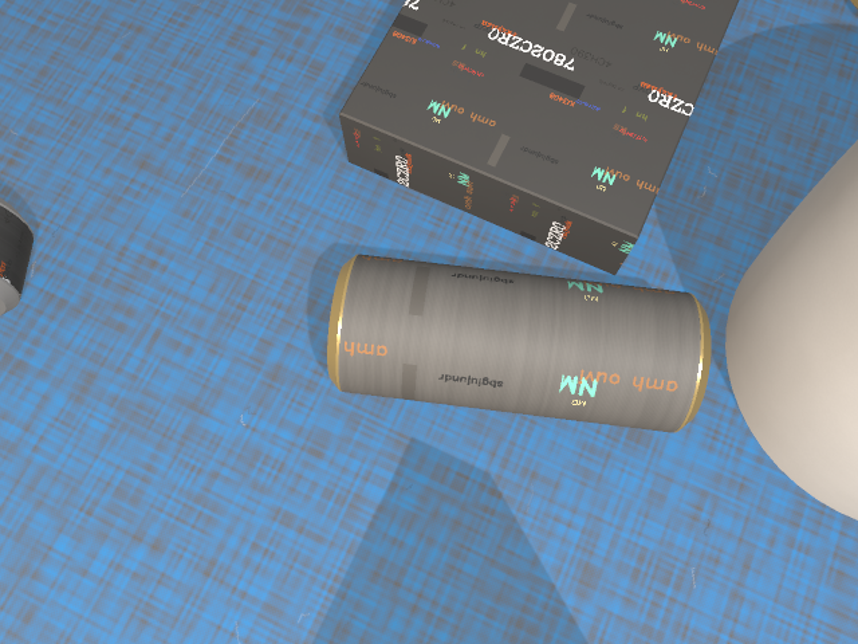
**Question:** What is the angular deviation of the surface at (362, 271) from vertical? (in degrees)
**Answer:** 61 degrees.

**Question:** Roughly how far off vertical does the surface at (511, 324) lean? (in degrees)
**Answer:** 87 degrees.

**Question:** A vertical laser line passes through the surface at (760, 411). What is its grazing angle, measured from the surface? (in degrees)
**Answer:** 4 degrees.

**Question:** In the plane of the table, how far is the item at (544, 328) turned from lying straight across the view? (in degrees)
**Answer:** 7 degrees.

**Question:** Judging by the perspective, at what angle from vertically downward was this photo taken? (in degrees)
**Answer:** 18 degrees.

